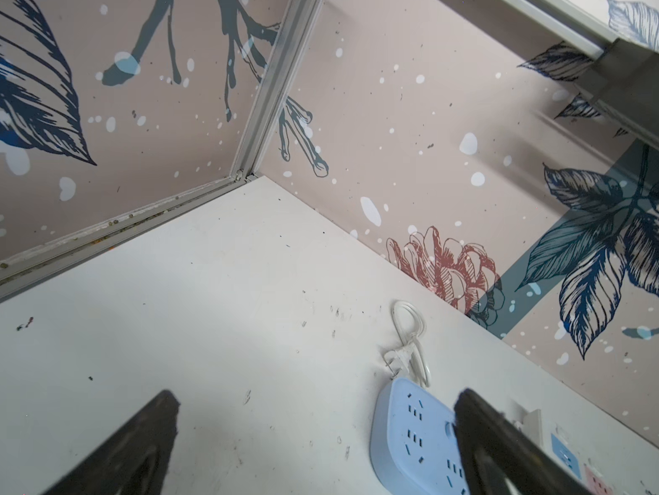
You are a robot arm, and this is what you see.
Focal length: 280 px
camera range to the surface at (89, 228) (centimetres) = 33
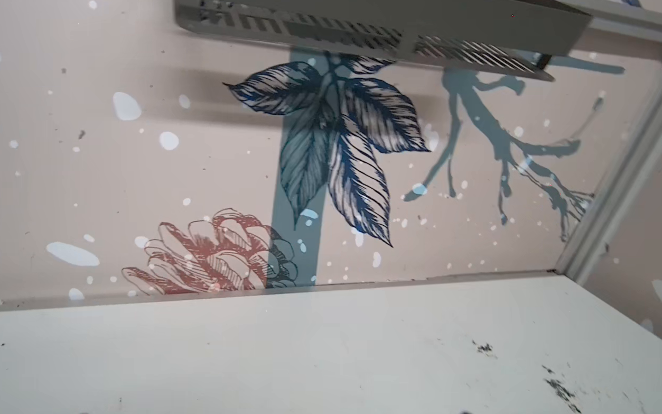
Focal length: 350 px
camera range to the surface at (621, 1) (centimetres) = 63
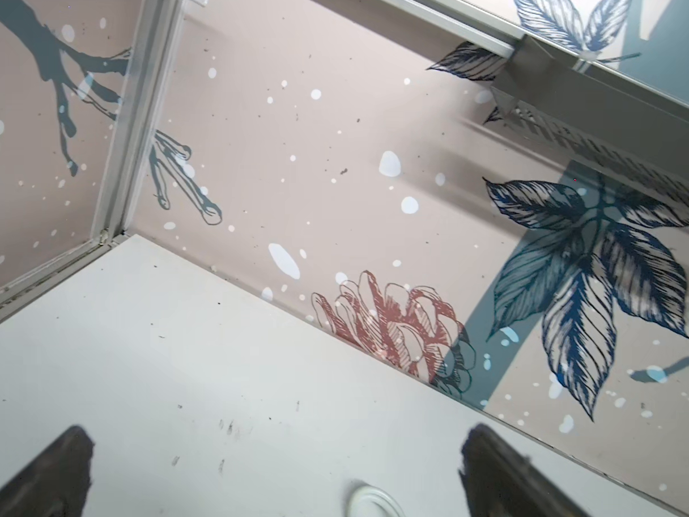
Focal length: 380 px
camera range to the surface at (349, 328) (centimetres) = 62
